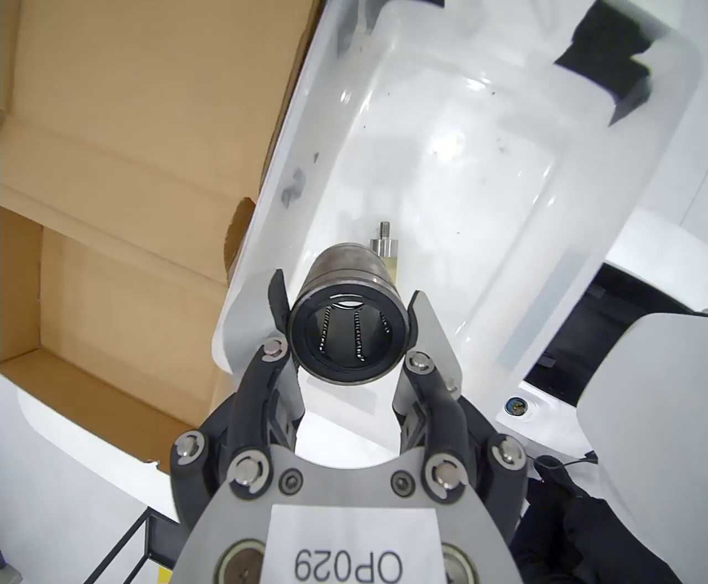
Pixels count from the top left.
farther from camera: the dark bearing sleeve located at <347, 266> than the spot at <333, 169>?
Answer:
no
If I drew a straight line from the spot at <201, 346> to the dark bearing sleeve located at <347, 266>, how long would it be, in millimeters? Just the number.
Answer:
268
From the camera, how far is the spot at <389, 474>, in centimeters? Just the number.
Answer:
6.1
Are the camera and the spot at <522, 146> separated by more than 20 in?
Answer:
no
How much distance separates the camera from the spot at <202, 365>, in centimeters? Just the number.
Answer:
31.3
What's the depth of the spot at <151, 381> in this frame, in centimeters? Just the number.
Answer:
33.0
